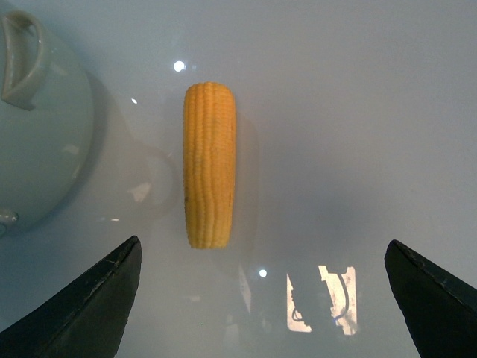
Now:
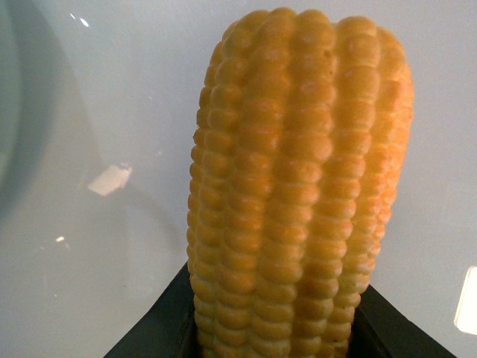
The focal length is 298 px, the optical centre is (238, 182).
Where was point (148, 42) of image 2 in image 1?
[127, 59]
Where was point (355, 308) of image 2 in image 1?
on the gripper
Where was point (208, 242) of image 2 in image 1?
moved
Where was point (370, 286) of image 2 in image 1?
on the gripper
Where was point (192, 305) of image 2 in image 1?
on the gripper
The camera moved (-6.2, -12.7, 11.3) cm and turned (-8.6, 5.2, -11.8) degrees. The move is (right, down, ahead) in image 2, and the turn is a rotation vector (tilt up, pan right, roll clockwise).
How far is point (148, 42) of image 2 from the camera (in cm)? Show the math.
Same point in image 1: (127, 59)
Lens distortion: small
With the camera's turn undone = (127, 59) rotated by (8.6, -5.2, 11.8) degrees = (120, -29)
Shift in y = -29 - 42 = -71 px
Pixels from centre = -29 - 182 = -211 px
Depth = (focal length × move down - pixels from centre × move ahead) / shift = (298 × (-12.7) - (-211) × 11.3) / (-71) = (-3784.6 - (-2384.3)) / (-71) = -1400.3 / (-71) = 19.7 cm
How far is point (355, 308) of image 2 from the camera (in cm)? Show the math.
Same point in image 1: it moves with the camera, so can't triangulate
Depth by eye ≈ 6.8 cm
